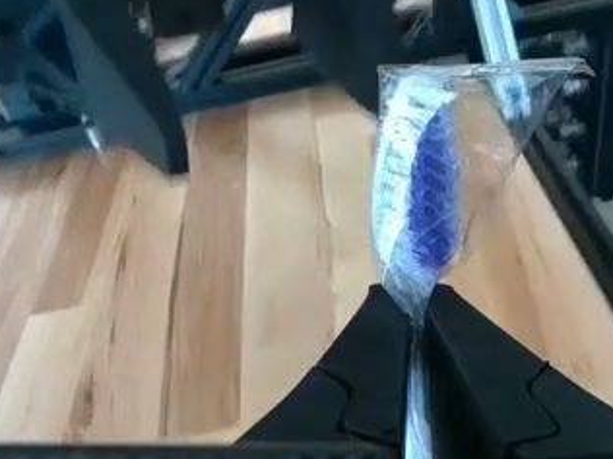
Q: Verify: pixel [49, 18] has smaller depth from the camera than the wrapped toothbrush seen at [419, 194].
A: no
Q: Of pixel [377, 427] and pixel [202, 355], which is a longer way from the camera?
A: The more distant is pixel [202, 355].
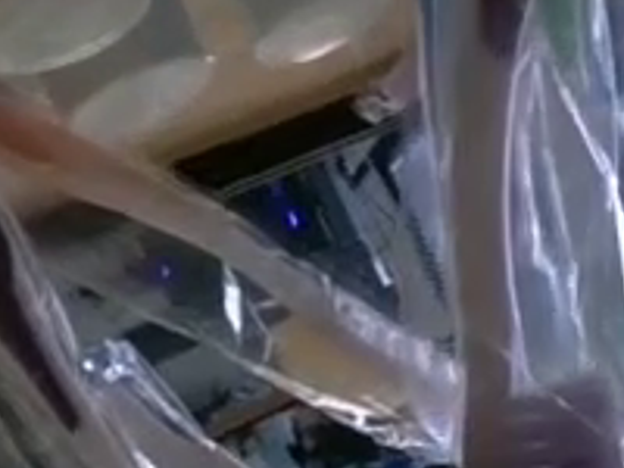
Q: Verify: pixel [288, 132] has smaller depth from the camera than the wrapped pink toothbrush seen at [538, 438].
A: no
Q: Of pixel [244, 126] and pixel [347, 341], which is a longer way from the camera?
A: The more distant is pixel [244, 126].
